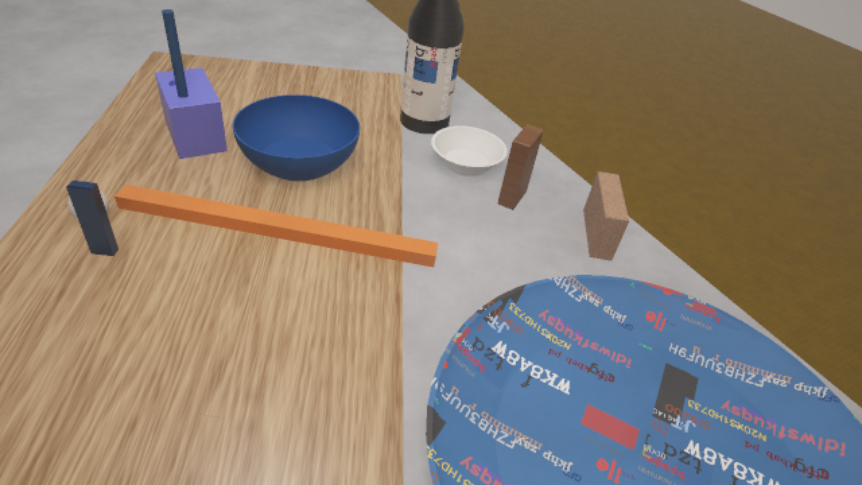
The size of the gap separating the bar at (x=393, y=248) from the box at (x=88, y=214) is 0.04 m.
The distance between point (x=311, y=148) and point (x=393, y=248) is 0.16 m.
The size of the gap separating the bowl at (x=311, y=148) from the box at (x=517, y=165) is 0.13 m.
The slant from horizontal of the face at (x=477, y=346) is 25 degrees.
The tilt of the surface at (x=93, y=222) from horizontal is 90 degrees.
